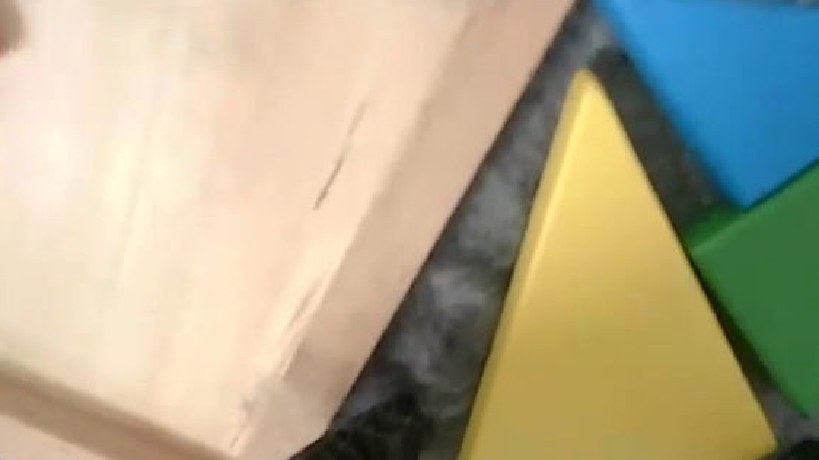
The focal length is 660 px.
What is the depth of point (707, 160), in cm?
8.7
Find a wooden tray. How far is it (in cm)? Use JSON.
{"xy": [226, 153], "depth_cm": 9.3}
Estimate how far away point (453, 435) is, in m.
0.12
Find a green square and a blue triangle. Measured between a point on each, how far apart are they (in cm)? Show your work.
Green square: at (803, 267), depth ≈ 9.0 cm
Blue triangle: at (764, 85), depth ≈ 8.0 cm
Gap across the image ≈ 2.4 cm
Depth gap = 9.0 - 8.0 = 1.0 cm
Straight-line distance = sqrt(gap across the image^2 + depth gap^2) = sqrt(2.4^2 + 1.0^2) = 2.6 cm
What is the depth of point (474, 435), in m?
0.11
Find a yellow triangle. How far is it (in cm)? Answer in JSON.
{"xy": [615, 405], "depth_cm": 10.1}
